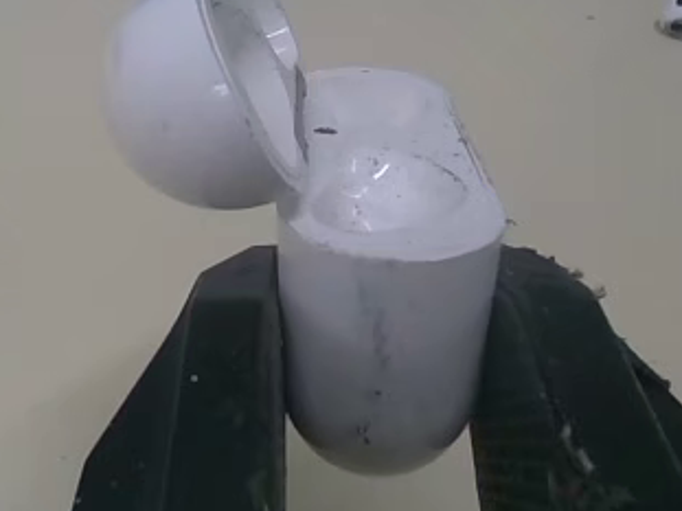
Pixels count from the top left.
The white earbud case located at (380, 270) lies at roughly 72 mm from the camera.
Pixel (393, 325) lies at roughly 74 mm from the camera.
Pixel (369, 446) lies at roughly 81 mm from the camera.
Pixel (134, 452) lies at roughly 66 mm from the camera.
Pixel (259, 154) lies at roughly 74 mm from the camera.
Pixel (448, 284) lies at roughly 73 mm from the camera.
